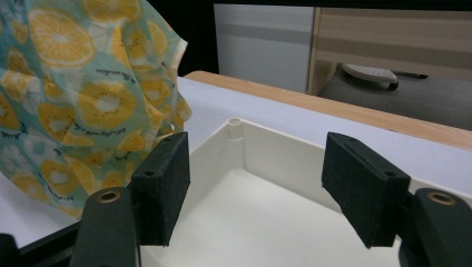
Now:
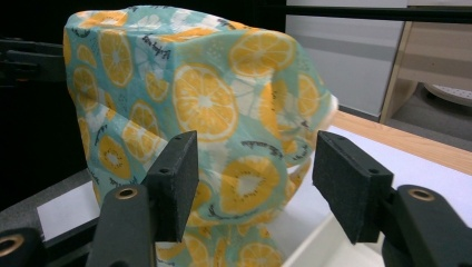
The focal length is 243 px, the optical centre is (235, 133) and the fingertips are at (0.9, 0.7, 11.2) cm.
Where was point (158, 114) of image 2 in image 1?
[26, 55]
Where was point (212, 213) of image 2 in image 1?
[76, 125]
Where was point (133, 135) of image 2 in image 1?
[10, 80]
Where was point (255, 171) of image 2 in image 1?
[111, 93]
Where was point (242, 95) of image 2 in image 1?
[97, 36]
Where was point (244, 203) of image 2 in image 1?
[105, 118]
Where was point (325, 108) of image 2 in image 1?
[174, 48]
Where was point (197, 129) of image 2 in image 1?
[51, 57]
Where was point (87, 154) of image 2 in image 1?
out of view
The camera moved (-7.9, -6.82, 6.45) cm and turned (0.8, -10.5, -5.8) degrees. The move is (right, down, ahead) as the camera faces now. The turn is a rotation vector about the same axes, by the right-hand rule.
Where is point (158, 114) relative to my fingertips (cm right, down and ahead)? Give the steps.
Match in image 1: (26, 55)
Lens distortion: small
Without the rotation = (26, 55) rotated by (-0.8, 10.5, 5.8) degrees = (101, 52)
Parallax in y = 52 − 114 = -62 px
Pixels from centre = 52 − 133 = -81 px
Depth = (focal length × move down − pixels from centre × move ahead) / parallax = (243 × (-6.82) − (-81) × 6.45) / (-62) = (-1657.26 − (-522.45)) / (-62) = -1134.81 / (-62) = 18.3 cm
Right of the camera = (x − centre x) × depth / focal length = (158 − 235) × 18.3 / 243 = -5.8 cm
Down from the camera = (y − centre y) × depth / focal length = (114 − 133) × 18.3 / 243 = -1.4 cm
From the fingertips = (right, down, depth) − fingertips = (-5.8, -1.4, 18.3) − (0.9, 0.7, 11.2) = (-6.7, -2.1, 7.1) cm
Between the fingers? no
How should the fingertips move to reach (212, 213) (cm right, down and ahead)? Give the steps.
Match in image 1: (76, 125)
Lens distortion: small
Without the rotation = (76, 125) rotated by (-0.8, 10.5, 5.8) degrees = (135, 117)
Parallax in y = 117 − 213 = -96 px
Pixels from centre = 117 − 133 = -16 px
Depth = (focal length × move down − pixels from centre × move ahead) / parallax = (243 × (-6.82) − (-16) × 6.45) / (-96) = (-1657.26 − (-103.2)) / (-96) = -1554.06 / (-96) = 16.2 cm
Right of the camera = (x − centre x) × depth / focal length = (212 − 235) × 16.2 / 243 = -1.5 cm
Down from the camera = (y − centre y) × depth / focal length = (213 − 133) × 16.2 / 243 = 5.3 cm
From the fingertips = (right, down, depth) − fingertips = (-1.5, 5.3, 16.2) − (0.9, 0.7, 11.2) = (-2.4, 4.6, 5.0) cm
Between the fingers? no
